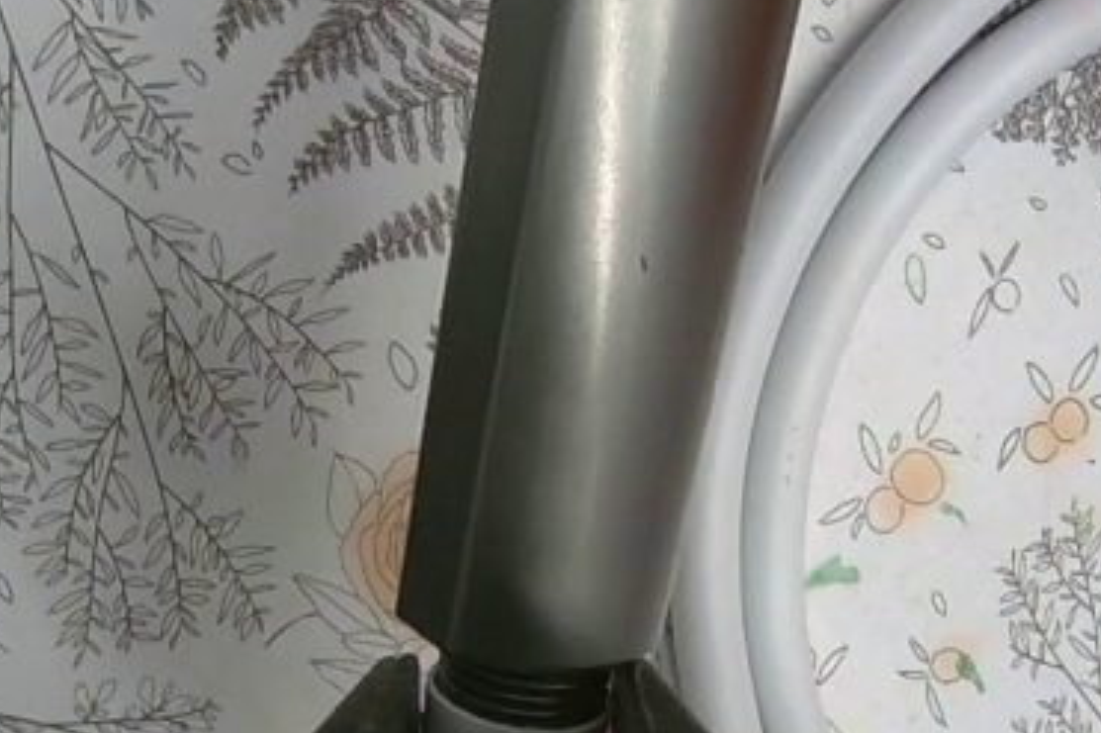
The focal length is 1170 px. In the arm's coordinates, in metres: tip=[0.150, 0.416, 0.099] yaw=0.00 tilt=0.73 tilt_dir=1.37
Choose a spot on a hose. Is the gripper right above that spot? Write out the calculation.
Hose: at (897, 114)
Where the gripper would land: (515, 685)
Offset right in the image: about 0.084 m
Offset up in the image: about 0.087 m
Image right, in the arm's axes = (cos(yaw), sin(yaw)) = (cos(0.00), sin(0.00)) = (1.000, 0.000)
Image up, in the arm's axes = (-sin(yaw), cos(yaw)) = (0.000, 1.000)
Move = offset right * image right + offset up * image up = 0.084 * (1.000, 0.000) + 0.087 * (0.000, 1.000) = (0.084, 0.087) m
Target = tip + move = (0.150, 0.416) + (0.084, 0.087) = (0.234, 0.503) m
Distance to move = sqrt(0.084^2 + 0.087^2) = 0.121 m
Lined up (within 0.02 m)? 0.121 >= 0.02, so no
